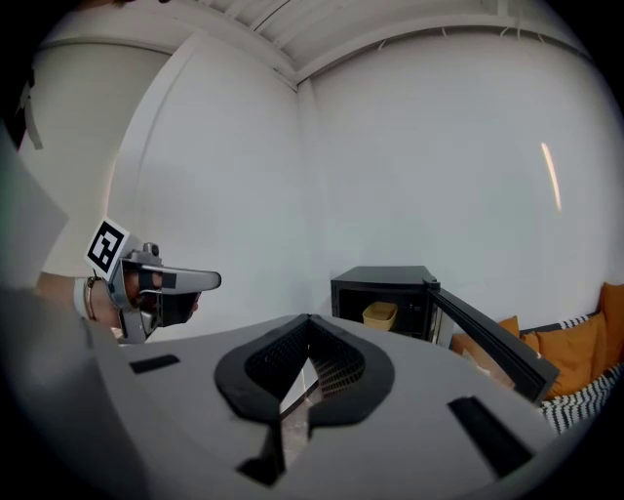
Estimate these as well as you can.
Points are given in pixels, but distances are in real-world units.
distance pixel [426, 252] and pixel [246, 192]
Answer: 0.946 meters
Pixel [420, 254] — depth?
Answer: 0.666 meters
dist pixel [359, 164] to pixel [194, 251]?
Answer: 0.958 meters
From where this photo was taken, how far away is pixel [232, 265]?
Answer: 0.579 meters
Estimate, in the real 3D scene, the distance from pixel [187, 264] to pixel [232, 265].
Answer: 0.181 meters
Distance of pixel [246, 192] from the lens?
Answer: 0.646 meters
Which of these is closer to the viewer: pixel [194, 251] or pixel [426, 252]?
Answer: pixel [194, 251]
